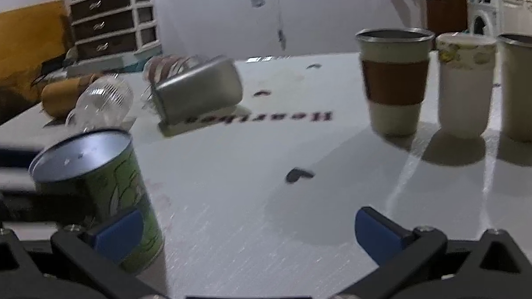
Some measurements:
<question>Of the white cup at 466,58 and the green tin, which sits deeper in the scene?
A. the green tin
B. the white cup</question>
<answer>B</answer>
<question>How wide does the hand have to open to take the grey metal cup at 211,86?
A. 4.1cm
B. 9.5cm
C. 6.3cm
D. 2.7cm</question>
<answer>C</answer>
<question>What's the real length of the grey metal cup at 211,86, longest dimension?
A. 6.0cm
B. 11.9cm</question>
<answer>B</answer>
